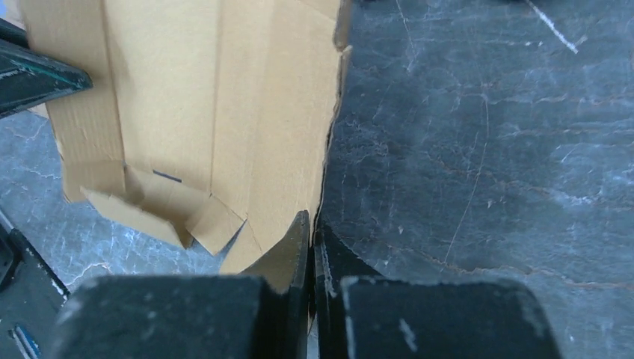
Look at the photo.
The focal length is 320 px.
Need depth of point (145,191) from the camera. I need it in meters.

approx. 0.29 m

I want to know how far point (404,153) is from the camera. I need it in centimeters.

approx. 23 cm

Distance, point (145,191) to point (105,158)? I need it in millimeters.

approx. 42 mm

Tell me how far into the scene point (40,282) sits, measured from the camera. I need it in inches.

approx. 14 in

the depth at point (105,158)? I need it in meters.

approx. 0.28 m

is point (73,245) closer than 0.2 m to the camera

no

